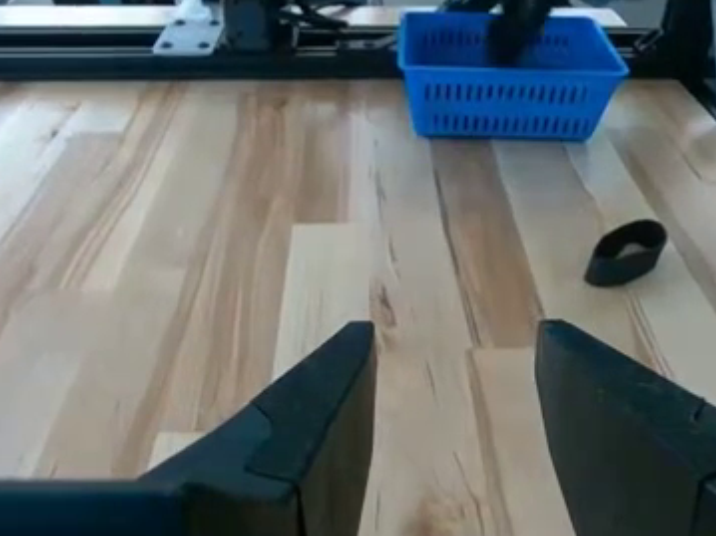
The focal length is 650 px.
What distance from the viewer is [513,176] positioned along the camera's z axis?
415 mm

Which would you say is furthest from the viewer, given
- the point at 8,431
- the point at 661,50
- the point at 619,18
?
the point at 619,18

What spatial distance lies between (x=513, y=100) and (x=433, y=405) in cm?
23.7

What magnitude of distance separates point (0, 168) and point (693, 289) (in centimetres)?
42.9

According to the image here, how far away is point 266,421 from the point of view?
0.071m

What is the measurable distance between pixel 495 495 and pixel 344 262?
153mm

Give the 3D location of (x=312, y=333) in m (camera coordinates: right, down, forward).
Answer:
(-0.021, 0.031, 0.314)

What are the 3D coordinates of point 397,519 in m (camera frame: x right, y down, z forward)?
(0.015, 0.092, 0.240)

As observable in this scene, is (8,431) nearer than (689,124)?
Yes

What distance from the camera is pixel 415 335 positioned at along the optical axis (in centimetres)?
31.1

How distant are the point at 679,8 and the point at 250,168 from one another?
0.366 meters

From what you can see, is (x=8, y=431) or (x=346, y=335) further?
(x=8, y=431)

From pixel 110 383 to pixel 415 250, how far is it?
0.167m

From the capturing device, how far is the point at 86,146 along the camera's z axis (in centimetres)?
45.7

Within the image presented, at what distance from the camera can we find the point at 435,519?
0.786 ft

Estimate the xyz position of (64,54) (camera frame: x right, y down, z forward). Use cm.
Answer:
(-24.1, -17.7, 54.3)

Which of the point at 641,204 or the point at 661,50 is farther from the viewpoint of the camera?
the point at 661,50

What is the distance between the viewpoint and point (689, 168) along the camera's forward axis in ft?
1.372

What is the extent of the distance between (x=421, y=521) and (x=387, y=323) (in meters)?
0.102

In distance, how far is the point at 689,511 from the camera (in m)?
0.060

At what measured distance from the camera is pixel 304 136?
0.462 metres

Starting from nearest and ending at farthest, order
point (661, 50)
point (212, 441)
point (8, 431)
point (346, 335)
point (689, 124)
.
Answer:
point (212, 441)
point (346, 335)
point (8, 431)
point (689, 124)
point (661, 50)

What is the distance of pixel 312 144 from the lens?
45.2 cm
